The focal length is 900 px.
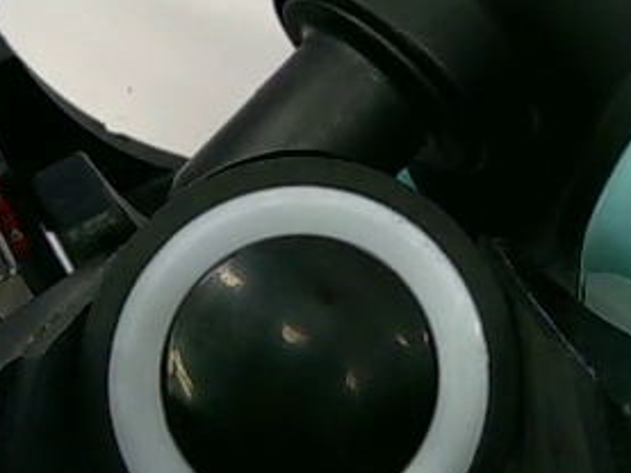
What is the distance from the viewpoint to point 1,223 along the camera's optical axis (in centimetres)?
17.8

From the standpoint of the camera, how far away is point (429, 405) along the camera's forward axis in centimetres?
10.2

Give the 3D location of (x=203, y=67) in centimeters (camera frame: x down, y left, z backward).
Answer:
(-7.8, 5.1, -40.6)

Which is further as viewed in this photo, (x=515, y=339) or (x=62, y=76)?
(x=62, y=76)

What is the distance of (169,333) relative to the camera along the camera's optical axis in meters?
0.104

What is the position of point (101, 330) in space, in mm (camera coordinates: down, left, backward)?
(11, 25, -105)

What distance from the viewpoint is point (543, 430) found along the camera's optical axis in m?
0.096

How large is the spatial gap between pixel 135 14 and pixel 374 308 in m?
0.361

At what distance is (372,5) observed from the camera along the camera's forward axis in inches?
4.88

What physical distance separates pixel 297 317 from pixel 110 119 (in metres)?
0.325

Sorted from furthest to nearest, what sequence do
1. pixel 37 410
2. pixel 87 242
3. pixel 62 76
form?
pixel 62 76 → pixel 87 242 → pixel 37 410

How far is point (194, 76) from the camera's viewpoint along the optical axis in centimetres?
40.5

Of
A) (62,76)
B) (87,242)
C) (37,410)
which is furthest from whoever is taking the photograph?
(62,76)

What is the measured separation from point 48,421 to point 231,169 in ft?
0.117

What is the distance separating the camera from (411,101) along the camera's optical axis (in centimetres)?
13.0

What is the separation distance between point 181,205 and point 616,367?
53mm

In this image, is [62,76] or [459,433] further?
[62,76]

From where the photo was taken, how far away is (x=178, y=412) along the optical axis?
10.3 cm

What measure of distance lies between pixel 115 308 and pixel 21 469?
22mm

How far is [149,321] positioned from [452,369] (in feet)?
0.117

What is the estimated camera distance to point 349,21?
127mm

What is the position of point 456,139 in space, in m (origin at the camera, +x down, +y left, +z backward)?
(-0.014, -0.022, -0.131)
